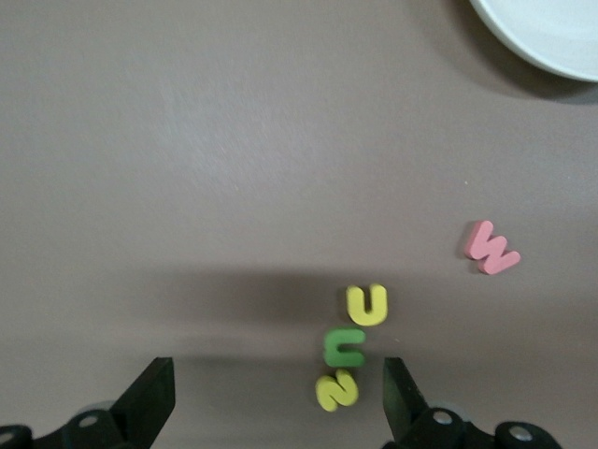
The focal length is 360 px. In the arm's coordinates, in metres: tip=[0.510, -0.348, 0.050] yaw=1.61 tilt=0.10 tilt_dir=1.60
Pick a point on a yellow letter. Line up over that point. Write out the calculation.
Yellow letter: at (333, 390)
Spot straight below the gripper: (275, 321)
Offset right in the image ~ 0.034 m
Offset up in the image ~ -0.043 m
Image right, in the arm's axes = (cos(yaw), sin(yaw)) = (cos(1.61), sin(1.61)) = (-0.039, 0.999)
Image up, in the arm's axes = (-sin(yaw), cos(yaw)) = (-0.999, -0.039)
Move = offset right * image right + offset up * image up = 0.034 * (-0.039, 0.999) + (-0.043) * (-0.999, -0.039) = (0.042, 0.036) m
Goal = tip + move = (0.510, -0.348) + (0.042, 0.036) = (0.552, -0.312) m
Length of the move = sqrt(0.042**2 + 0.036**2) = 0.055 m
Lined up already (within 0.02 m)? 0.055 >= 0.02, so no
